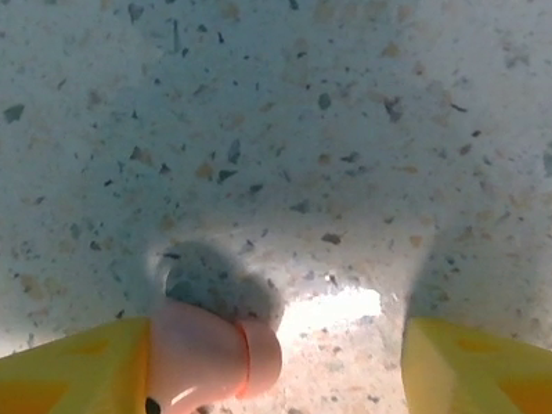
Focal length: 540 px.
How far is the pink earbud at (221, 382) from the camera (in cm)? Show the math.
Real size ≈ 1.9 cm
Opposite edges: (150, 366), (264, 393)
Size in the image = √((264 - 150)² + (393 - 366)²) = 117 px
Distance from the camera = focal length × real size / size in the image = 540 × 1.9 / 117 = 8.8 cm
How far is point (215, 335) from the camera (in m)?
0.086
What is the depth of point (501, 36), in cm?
7.4
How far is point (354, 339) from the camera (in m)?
0.093
